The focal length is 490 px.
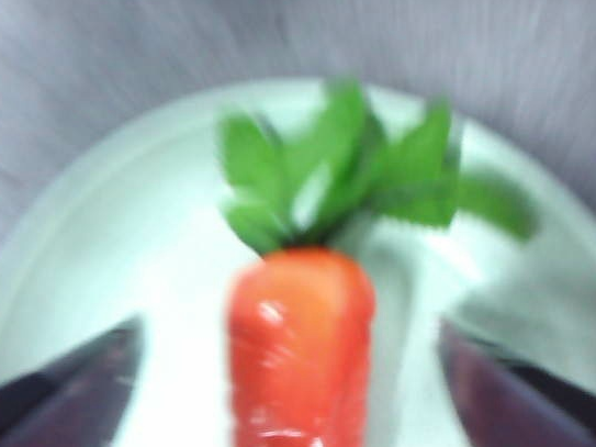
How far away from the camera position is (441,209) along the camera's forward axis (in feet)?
0.471

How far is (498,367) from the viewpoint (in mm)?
103

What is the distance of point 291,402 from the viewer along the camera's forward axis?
0.384ft

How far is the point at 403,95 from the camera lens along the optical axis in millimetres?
166

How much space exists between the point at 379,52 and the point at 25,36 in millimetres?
147

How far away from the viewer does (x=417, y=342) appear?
14.8cm

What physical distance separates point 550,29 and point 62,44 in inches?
7.11

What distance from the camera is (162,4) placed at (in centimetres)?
19.4

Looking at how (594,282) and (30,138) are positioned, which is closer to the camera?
(594,282)

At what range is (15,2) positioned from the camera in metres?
0.211

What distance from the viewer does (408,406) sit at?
0.146 m

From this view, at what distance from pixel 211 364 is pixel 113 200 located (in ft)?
0.233

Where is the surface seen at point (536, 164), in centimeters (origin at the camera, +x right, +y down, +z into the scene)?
(7.3, -1.8, 15.3)

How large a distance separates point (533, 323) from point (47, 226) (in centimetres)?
17.1

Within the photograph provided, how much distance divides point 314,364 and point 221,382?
0.056 m

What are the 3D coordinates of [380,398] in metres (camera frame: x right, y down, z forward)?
(0.025, 0.052, 0.148)

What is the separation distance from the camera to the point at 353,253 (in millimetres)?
159

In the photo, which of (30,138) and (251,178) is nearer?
(251,178)

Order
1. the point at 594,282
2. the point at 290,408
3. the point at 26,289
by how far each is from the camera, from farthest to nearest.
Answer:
the point at 26,289, the point at 594,282, the point at 290,408

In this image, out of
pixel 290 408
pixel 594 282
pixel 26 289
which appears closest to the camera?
pixel 290 408

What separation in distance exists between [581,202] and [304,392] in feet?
0.325

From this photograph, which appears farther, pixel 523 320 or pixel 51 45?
pixel 51 45

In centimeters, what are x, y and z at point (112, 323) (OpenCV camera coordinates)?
(-6.5, 3.5, 17.4)
